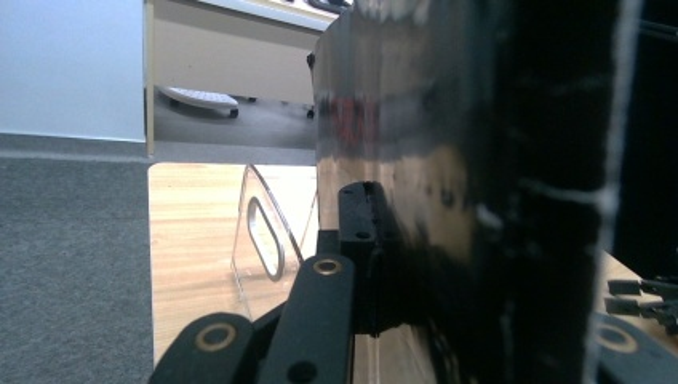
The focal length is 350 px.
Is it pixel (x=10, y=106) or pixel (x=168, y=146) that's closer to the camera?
Pixel (x=10, y=106)

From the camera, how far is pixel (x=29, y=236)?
1.06m

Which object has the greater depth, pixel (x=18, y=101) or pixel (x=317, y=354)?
Pixel (x=18, y=101)

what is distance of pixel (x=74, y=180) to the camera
1.32m

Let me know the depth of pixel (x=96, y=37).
1.24m

